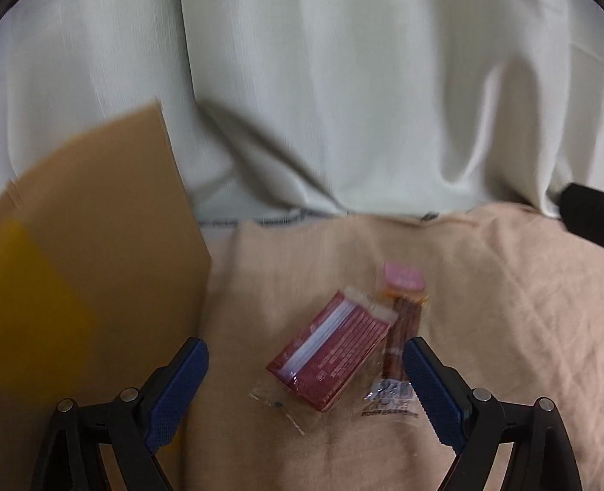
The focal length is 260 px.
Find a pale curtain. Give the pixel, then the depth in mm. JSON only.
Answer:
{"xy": [342, 96], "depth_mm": 213}

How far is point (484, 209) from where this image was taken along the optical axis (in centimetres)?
26.3

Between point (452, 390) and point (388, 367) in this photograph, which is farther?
point (388, 367)

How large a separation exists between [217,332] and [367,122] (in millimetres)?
233

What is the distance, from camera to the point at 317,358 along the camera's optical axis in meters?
0.13

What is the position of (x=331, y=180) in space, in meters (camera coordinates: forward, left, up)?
(0.270, -0.031, 0.069)

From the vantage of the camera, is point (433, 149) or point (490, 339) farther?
point (433, 149)

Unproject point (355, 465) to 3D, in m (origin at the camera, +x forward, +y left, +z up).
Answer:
(0.112, -0.032, -0.130)

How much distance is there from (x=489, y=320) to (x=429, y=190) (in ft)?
0.57

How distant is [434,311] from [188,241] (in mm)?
201

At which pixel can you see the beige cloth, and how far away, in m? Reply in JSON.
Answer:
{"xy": [491, 308], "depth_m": 0.178}

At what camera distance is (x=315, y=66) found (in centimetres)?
18.8

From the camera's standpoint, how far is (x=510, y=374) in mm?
134

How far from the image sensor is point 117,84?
159 millimetres

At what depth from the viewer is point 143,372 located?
11.4 centimetres

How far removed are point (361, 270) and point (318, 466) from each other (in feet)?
0.51

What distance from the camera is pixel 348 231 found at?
25.5 centimetres

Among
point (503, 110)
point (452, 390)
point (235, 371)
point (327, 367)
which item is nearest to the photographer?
point (452, 390)

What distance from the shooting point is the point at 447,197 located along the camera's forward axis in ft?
0.95
